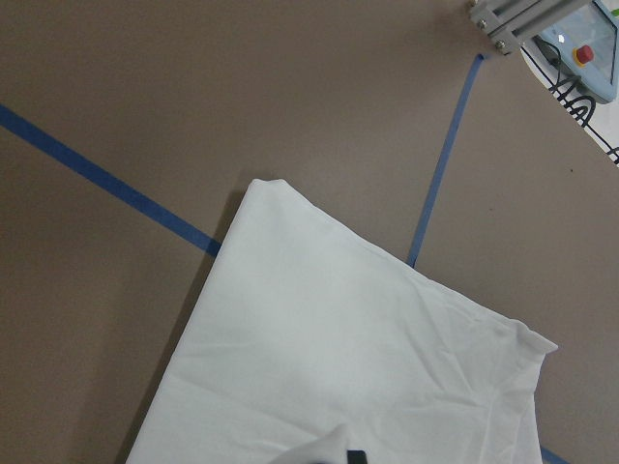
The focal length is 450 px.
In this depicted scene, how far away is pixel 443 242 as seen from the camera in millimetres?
403

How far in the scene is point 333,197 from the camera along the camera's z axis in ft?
1.14

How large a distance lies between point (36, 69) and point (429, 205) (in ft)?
1.02

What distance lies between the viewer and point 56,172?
25.2 cm

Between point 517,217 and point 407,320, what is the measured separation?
0.20m

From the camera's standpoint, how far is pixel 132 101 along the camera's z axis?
28.4 cm

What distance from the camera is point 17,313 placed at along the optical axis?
0.23 meters

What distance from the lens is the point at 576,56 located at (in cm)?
76.4

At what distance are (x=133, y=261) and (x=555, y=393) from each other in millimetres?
415

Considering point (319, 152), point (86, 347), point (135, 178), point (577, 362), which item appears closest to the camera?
point (86, 347)

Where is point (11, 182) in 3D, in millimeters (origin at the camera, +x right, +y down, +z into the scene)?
(-160, -28, 240)

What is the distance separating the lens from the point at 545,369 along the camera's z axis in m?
0.44

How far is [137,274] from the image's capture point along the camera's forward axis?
0.862 feet

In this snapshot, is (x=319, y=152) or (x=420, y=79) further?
(x=420, y=79)

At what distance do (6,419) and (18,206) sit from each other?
4.23 inches

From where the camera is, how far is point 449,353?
37.7cm

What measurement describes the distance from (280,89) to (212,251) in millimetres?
140

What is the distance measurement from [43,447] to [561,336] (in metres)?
0.46

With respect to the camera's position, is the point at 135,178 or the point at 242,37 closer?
the point at 135,178

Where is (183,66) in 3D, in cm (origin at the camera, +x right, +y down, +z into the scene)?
(-8.6, -11.5, 30.7)

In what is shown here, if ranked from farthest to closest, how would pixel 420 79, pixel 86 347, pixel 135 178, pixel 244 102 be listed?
pixel 420 79 > pixel 244 102 > pixel 135 178 > pixel 86 347

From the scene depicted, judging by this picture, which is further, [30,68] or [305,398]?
[305,398]

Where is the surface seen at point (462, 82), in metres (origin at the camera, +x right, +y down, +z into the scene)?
(0.158, -0.158, 0.466)
